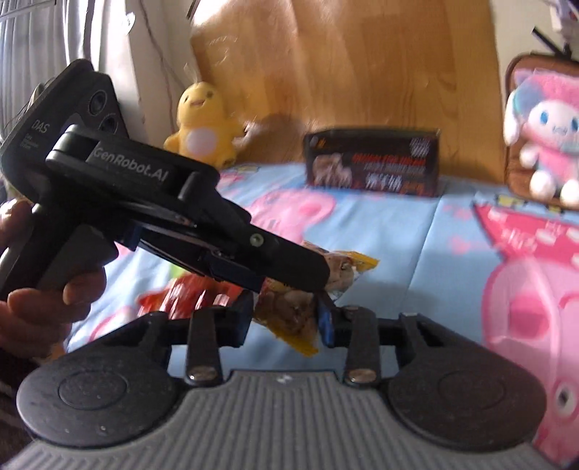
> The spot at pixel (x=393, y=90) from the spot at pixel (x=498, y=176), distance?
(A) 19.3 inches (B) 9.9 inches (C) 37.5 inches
B
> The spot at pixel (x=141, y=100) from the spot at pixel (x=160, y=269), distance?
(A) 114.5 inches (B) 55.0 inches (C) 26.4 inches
C
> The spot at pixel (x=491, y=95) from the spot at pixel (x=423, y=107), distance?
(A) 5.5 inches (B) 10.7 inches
A
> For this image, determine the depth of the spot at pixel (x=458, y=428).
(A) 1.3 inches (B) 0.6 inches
A
